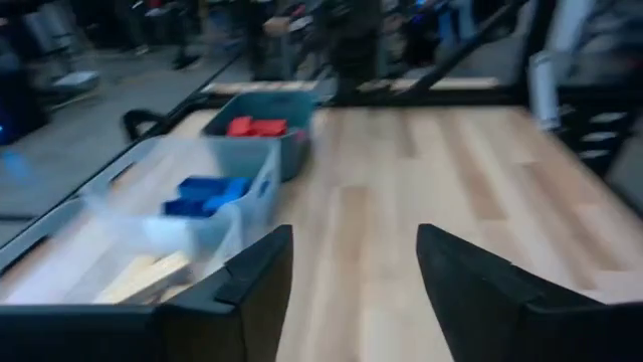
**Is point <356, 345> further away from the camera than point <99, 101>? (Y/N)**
N.

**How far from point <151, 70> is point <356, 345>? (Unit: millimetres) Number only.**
5152

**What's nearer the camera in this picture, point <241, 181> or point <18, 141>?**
point <241, 181>

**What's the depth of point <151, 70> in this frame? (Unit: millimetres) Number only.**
4486

